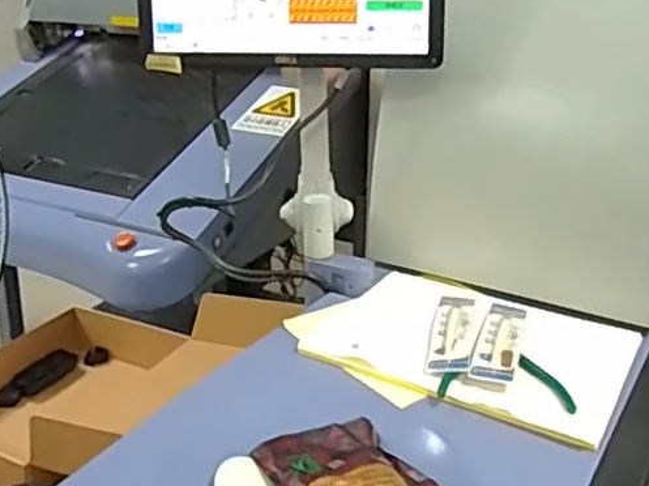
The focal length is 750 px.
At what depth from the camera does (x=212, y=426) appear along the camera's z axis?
0.726 m

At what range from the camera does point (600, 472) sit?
66.6 cm

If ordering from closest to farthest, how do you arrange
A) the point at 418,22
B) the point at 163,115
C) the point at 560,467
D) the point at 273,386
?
the point at 560,467, the point at 273,386, the point at 418,22, the point at 163,115

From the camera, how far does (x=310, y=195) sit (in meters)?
1.002

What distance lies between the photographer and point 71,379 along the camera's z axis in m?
1.312

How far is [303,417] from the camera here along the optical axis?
74.1 centimetres

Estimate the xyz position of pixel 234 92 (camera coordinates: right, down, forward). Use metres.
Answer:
(-0.242, -0.405, 1.969)

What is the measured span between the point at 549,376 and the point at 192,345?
2.252 feet

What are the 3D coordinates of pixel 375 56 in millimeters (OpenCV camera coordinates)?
(62, -225, 885)

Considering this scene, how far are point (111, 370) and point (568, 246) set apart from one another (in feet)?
2.594

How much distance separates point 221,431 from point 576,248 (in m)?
0.473

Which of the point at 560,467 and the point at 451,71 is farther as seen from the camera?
the point at 451,71

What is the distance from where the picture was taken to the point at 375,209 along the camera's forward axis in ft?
3.401

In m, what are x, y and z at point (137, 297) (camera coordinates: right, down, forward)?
(-0.389, 0.109, 1.579)

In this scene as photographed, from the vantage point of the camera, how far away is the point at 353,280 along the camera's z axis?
982 millimetres

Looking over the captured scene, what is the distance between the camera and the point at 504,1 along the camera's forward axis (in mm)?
906

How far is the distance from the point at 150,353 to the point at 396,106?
2.316ft

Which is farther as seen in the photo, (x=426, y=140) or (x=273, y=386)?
(x=426, y=140)

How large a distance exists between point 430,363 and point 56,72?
6.621ft

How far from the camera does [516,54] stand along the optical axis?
91.4cm

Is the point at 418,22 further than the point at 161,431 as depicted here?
Yes

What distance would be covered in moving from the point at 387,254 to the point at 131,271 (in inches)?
29.28

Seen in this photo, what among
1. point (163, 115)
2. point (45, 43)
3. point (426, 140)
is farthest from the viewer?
point (45, 43)
